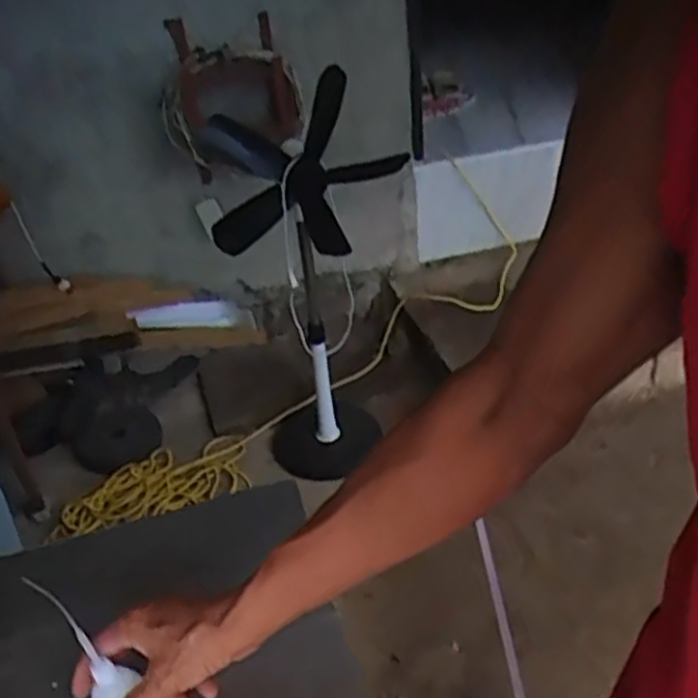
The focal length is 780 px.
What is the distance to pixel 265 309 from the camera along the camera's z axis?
210.6 cm

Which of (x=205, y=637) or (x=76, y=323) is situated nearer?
(x=205, y=637)

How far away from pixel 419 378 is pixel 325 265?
0.398m

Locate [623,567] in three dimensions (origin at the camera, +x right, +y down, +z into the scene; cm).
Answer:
(59.4, 47.3, 167.8)

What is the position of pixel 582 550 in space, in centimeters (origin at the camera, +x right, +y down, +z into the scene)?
(50.8, 43.9, 168.6)

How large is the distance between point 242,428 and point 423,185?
80.0 cm

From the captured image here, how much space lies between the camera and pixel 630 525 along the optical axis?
1714 mm

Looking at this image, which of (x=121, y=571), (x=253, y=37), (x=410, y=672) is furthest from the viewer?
(x=253, y=37)

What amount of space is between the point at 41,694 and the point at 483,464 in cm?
42.6

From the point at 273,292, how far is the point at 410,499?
5.583 feet

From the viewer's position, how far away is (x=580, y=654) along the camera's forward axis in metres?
1.465

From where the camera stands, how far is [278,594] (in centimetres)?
52.7

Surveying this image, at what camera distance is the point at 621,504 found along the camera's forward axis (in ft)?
5.683

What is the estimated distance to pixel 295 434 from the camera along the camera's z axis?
6.438 feet

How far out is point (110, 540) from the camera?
754 mm

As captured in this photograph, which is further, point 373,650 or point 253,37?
point 253,37

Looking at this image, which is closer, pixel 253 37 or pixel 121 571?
pixel 121 571

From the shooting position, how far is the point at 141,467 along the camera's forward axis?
1883 mm

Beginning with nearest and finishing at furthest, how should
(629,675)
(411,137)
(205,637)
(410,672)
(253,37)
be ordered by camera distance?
(629,675), (205,637), (410,672), (253,37), (411,137)

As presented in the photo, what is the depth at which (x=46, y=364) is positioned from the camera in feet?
5.891

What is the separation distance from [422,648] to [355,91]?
1167 mm

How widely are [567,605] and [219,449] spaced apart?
2.932ft

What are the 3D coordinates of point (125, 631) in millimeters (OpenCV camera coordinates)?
(-162, 204, 559)
